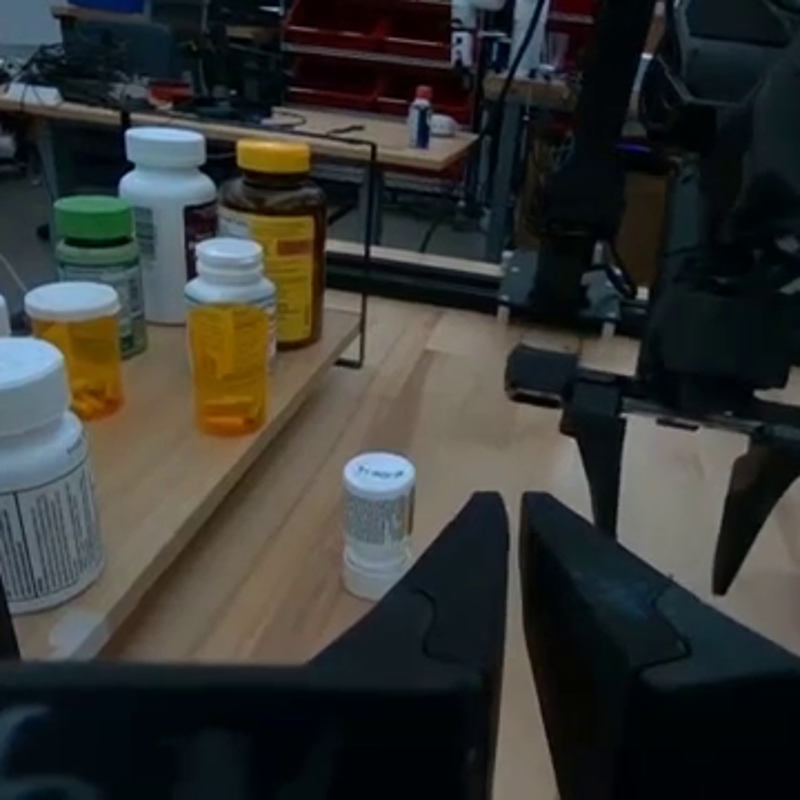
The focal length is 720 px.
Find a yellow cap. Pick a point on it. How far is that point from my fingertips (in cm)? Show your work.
Where the fingertips would meet: at (522, 532), depth ≈ 11.0 cm
Yellow cap: at (265, 156), depth ≈ 45.8 cm
Forward = object depth − fingertip depth = 45.8 − 11.0 = 34.8 cm
Right of the fingertips ≈ -13.2 cm
Down from the fingertips ≈ -17.9 cm
Distance = √(forward² + right² + down²) = √(34.8² + (-13.2)² + (-17.9)²) = 41.3 cm
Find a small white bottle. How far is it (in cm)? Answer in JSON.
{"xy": [232, 281], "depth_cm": 42.4}
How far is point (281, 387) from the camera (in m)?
0.458
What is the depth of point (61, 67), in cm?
244.6
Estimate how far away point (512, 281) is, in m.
0.755
